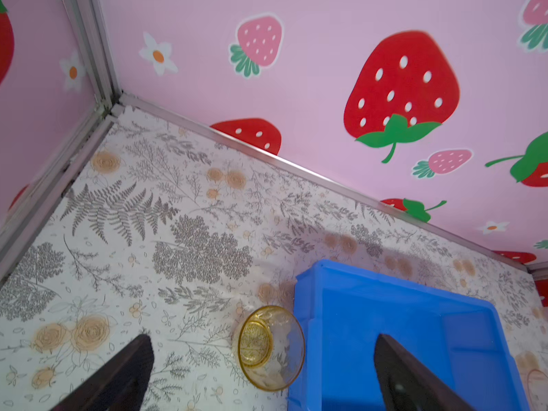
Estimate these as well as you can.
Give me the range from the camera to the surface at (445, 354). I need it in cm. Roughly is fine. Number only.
45

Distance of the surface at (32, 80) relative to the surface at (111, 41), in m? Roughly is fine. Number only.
0.14

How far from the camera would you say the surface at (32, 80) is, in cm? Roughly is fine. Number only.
30

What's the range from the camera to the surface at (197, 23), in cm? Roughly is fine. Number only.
35

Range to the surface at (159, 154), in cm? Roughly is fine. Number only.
41

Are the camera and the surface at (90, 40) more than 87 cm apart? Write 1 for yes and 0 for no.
0

